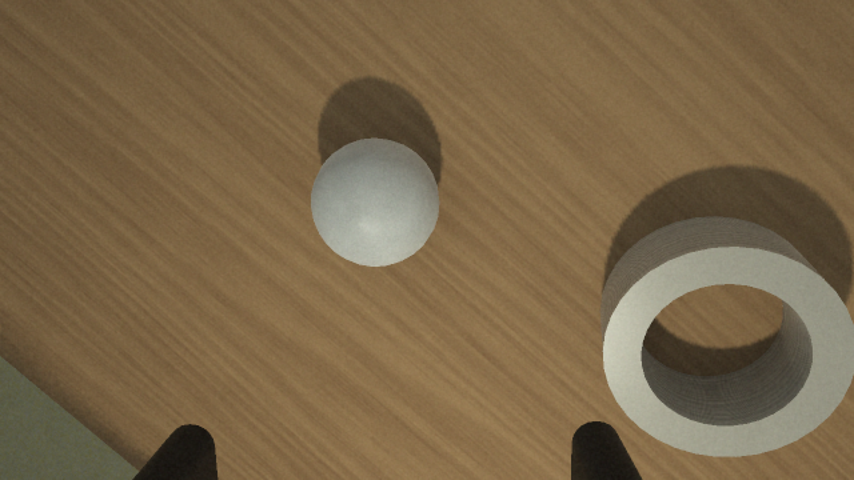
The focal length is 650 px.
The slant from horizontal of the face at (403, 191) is 49 degrees.
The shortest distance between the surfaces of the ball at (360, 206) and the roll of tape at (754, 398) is 3.8 inches.
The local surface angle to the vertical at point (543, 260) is 90 degrees.
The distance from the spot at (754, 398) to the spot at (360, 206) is 8.8 inches.
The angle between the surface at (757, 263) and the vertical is 90 degrees.
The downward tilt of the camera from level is 67 degrees.
